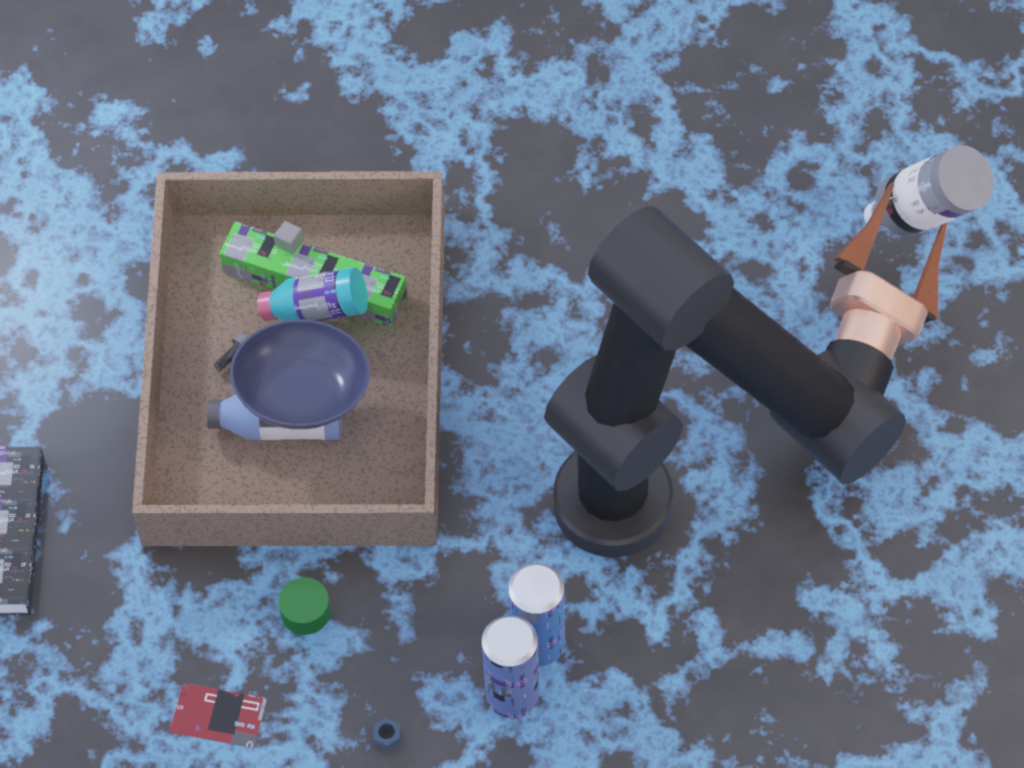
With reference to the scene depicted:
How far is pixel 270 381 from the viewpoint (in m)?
3.437

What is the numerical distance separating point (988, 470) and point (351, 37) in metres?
0.857

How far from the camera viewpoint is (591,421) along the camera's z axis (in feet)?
10.594

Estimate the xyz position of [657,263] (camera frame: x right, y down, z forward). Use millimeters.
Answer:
(132, -109, 3064)

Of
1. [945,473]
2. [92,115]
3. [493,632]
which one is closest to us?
[493,632]

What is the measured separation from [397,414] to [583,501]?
0.232 m

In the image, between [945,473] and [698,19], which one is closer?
[945,473]

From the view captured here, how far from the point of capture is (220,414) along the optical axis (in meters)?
3.443

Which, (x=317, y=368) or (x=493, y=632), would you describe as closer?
(x=493, y=632)

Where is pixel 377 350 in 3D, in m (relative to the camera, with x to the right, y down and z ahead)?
(-0.140, -0.035, 3.518)

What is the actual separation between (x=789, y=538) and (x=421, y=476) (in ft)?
1.246

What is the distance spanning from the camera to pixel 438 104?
3668mm

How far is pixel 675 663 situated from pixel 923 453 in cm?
34.7

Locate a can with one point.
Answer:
[540, 607]

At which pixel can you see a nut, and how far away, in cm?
[383, 726], 330.8 cm

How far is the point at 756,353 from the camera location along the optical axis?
3186 millimetres

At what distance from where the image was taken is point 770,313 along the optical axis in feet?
11.587

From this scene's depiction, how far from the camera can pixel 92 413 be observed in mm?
3494

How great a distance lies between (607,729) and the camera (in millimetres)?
3310
